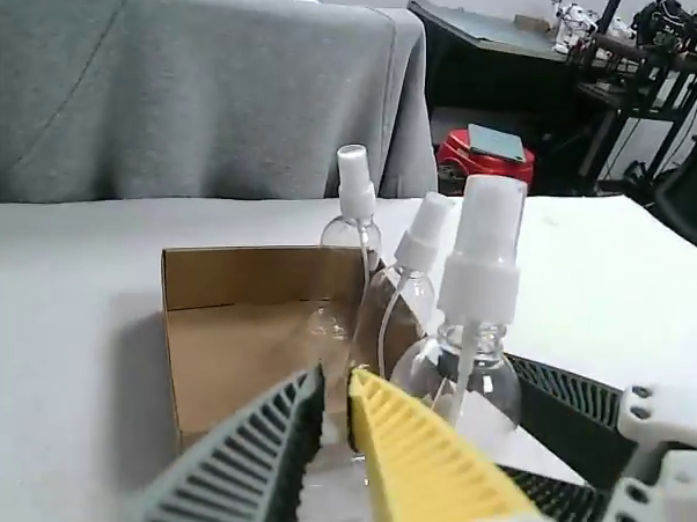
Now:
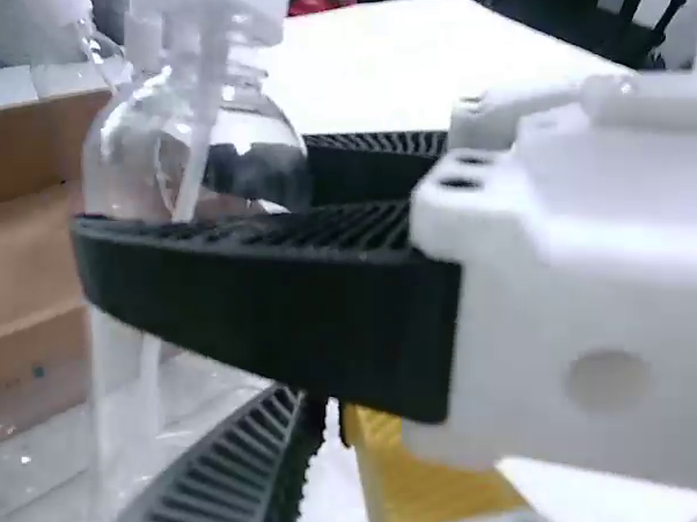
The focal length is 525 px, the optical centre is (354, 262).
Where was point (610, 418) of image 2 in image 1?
out of view
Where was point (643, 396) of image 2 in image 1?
out of view
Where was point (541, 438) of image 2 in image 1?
out of view
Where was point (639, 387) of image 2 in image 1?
out of view
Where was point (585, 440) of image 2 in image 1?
out of view
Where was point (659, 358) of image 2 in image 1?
out of view
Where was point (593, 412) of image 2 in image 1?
out of view
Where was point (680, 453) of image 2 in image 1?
out of view
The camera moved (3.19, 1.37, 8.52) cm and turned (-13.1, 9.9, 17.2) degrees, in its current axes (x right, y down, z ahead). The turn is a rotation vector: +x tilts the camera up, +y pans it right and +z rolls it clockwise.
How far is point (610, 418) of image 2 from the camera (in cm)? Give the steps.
Match in image 1: out of view, so can't triangulate
Depth ≈ 5.2 cm
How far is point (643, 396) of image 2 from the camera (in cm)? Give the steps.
Match in image 1: out of view, so can't triangulate
Depth ≈ 5.0 cm
